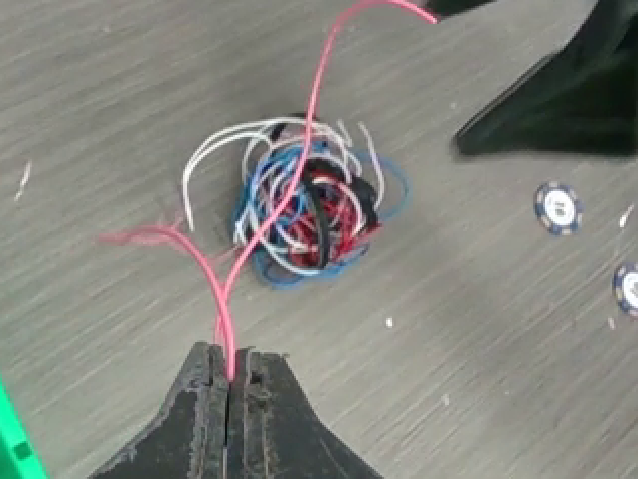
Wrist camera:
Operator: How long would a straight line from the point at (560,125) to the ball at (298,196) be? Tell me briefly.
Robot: Between the point at (560,125) and the ball at (298,196), the distance is 17.9 centimeters.
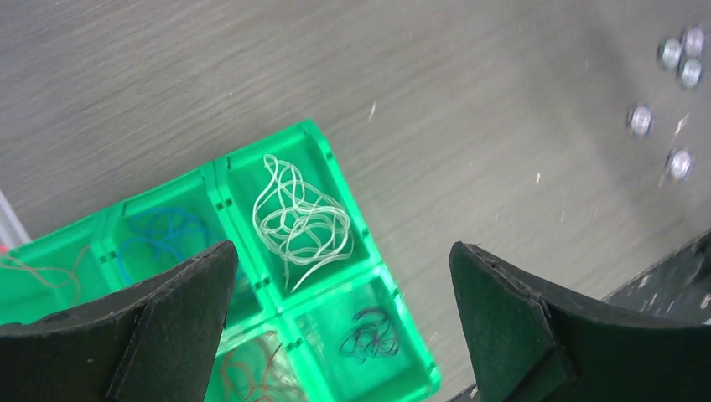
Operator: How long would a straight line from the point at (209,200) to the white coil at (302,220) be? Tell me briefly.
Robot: Between the point at (209,200) and the white coil at (302,220), the distance is 11.5 centimeters.
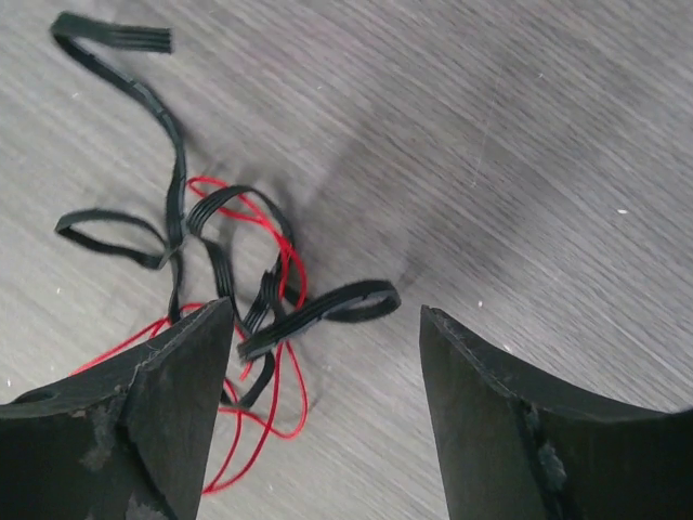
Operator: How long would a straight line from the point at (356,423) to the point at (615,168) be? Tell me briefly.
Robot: Between the point at (356,423) and the point at (615,168), the distance is 14.7 centimeters.
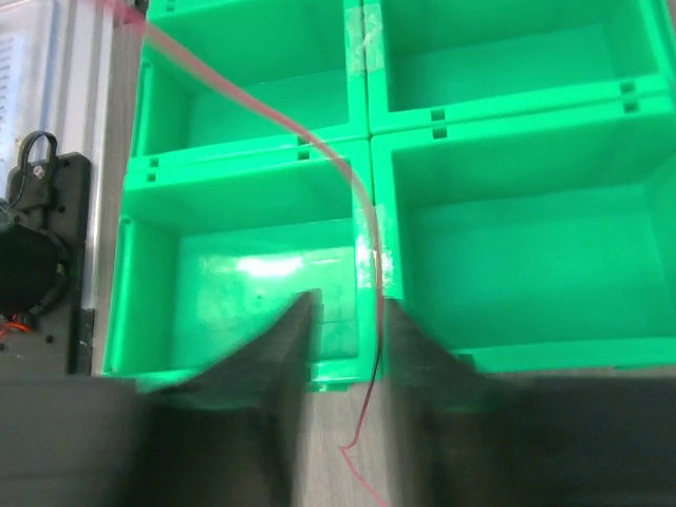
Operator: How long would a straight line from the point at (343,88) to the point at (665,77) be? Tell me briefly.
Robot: Between the point at (343,88) and the point at (665,77), the distance is 20.1 centimeters.
